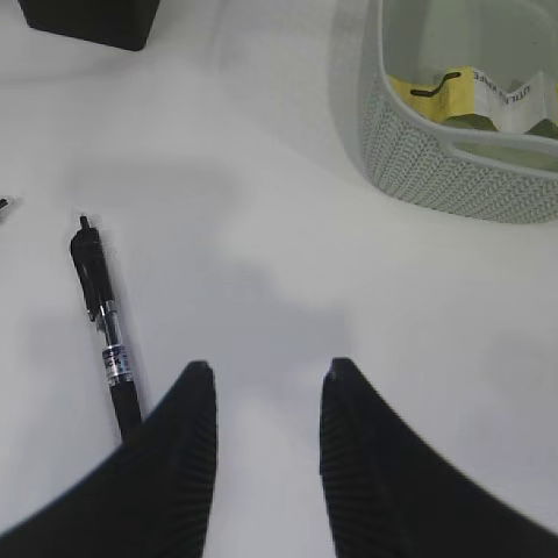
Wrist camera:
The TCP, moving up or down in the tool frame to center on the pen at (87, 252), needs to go 48 mm down.
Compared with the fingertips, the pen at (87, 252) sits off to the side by 90 mm to the left.
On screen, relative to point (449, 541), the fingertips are higher.
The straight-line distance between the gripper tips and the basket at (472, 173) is 189 mm.
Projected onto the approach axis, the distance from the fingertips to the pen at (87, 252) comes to 176 mm.
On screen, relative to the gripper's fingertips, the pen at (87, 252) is higher.
